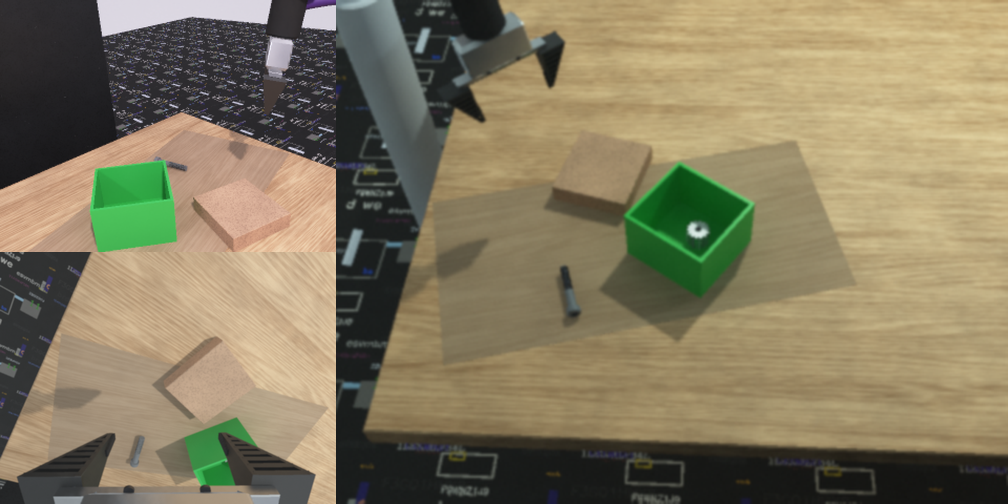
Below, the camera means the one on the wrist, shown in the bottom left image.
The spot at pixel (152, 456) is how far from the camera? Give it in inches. It's roughly 13.7 inches from the lens.
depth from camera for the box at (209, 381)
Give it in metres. The box at (209, 381) sits about 0.263 metres away.
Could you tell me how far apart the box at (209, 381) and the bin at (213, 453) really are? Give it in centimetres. Close to 11.4 centimetres.
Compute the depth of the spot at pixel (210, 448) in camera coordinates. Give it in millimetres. About 297 millimetres.
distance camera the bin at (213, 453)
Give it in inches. Depth: 11.3 inches.
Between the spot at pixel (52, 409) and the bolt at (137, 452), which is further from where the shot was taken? It's the bolt at (137, 452).
